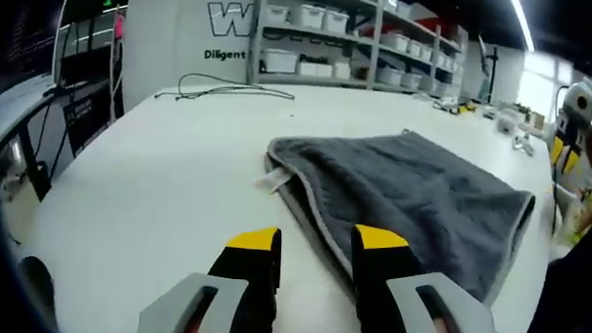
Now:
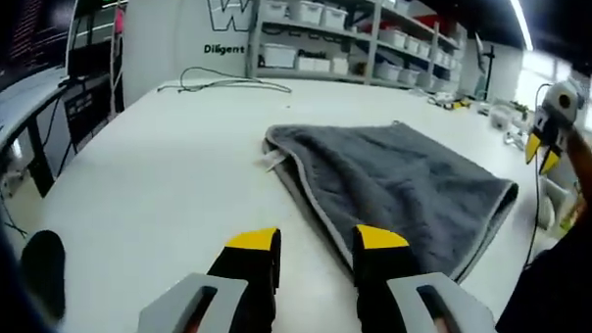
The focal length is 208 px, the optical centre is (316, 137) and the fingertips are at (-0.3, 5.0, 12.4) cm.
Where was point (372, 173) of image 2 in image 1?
[388, 193]
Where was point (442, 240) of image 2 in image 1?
[469, 268]
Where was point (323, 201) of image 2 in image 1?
[336, 231]
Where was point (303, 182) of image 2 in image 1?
[312, 207]
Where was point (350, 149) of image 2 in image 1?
[361, 164]
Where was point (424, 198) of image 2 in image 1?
[449, 222]
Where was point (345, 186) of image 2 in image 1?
[360, 212]
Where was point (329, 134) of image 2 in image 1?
[338, 148]
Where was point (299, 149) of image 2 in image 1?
[305, 166]
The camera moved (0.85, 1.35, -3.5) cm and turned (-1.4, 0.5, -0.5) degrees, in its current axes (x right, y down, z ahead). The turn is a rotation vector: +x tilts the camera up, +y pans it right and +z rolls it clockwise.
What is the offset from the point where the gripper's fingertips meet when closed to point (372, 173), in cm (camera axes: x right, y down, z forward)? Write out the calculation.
Same point in image 1: (388, 193)
Lens distortion: too large to triangulate
Depth ≈ 25.4 cm
Right of the camera ≈ 7.2 cm
Down from the camera ≈ 4.6 cm
From the fingertips = (right, down, depth) − fingertips = (7.2, 4.6, 25.4) − (-0.3, 5.0, 12.4) = (7.5, -0.4, 13.0) cm
Is that point where the fingertips would close? no
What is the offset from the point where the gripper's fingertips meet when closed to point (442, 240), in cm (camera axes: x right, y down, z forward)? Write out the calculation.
Same point in image 1: (469, 268)
Lens distortion: too large to triangulate
Depth ≈ 14.7 cm
Right of the camera ≈ 11.6 cm
Down from the camera ≈ 9.4 cm
From the fingertips = (right, down, depth) − fingertips = (11.6, 9.4, 14.7) − (-0.3, 5.0, 12.4) = (11.9, 4.4, 2.3) cm
Is that point where the fingertips would close? no
